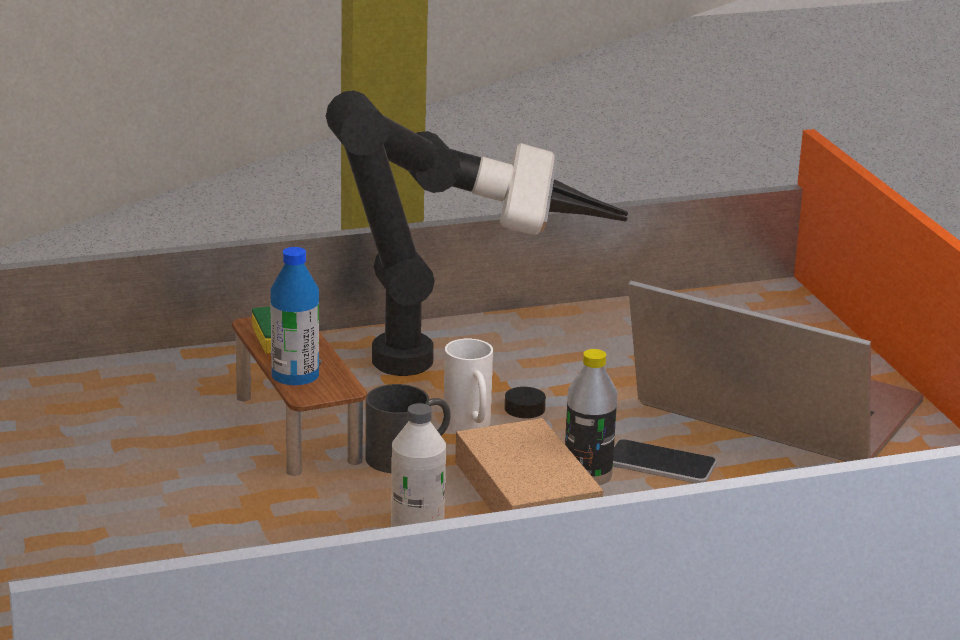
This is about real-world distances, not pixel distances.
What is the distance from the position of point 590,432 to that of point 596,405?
1.60 inches

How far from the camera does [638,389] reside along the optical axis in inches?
119.27

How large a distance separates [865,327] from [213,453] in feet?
3.38

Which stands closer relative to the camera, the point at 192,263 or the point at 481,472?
the point at 481,472

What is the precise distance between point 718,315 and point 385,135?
1.708ft

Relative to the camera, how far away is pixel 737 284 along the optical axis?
3.43 meters

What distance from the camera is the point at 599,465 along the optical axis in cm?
281.8

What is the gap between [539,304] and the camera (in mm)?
3333

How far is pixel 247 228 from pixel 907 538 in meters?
3.68

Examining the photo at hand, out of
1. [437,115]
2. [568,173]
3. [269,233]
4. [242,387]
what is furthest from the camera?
[437,115]

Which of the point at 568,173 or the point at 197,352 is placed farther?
the point at 568,173

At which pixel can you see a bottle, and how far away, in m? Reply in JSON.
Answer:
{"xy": [294, 322], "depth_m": 2.783}

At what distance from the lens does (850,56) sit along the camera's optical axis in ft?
24.14

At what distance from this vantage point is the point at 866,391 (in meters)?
2.81

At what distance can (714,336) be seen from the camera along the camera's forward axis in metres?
2.89

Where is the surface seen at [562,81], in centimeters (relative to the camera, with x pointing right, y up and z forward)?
(27.3, 78.9, 703.1)

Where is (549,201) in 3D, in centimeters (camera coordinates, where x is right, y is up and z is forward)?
(10.2, 17.4, 312.8)

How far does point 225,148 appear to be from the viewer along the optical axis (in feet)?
20.30
